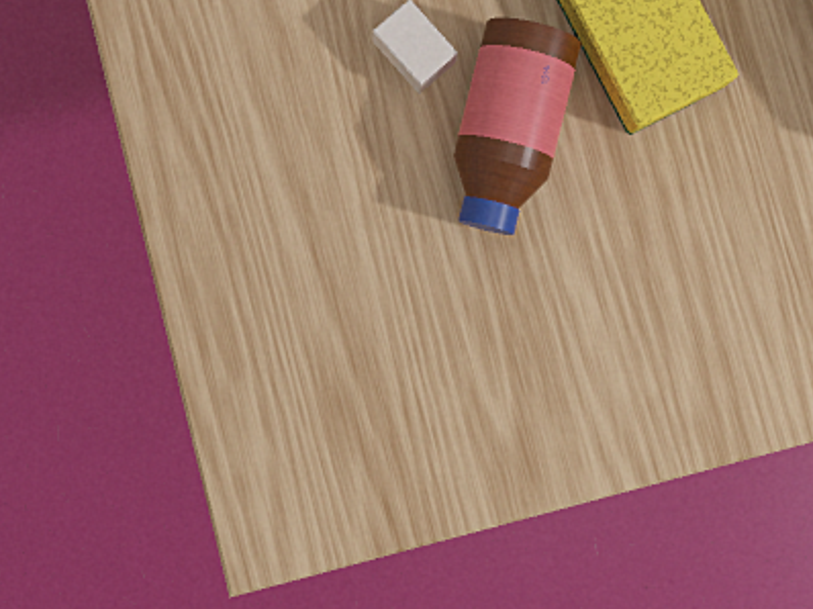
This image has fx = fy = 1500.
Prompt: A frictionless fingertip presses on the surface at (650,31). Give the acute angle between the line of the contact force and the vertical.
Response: Roughly 0 deg.

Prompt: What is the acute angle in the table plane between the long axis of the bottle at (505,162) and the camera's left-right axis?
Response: Roughly 76 deg.

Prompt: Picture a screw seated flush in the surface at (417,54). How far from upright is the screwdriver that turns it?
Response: Roughly 0 deg.

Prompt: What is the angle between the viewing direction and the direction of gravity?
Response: Roughly 2 deg.

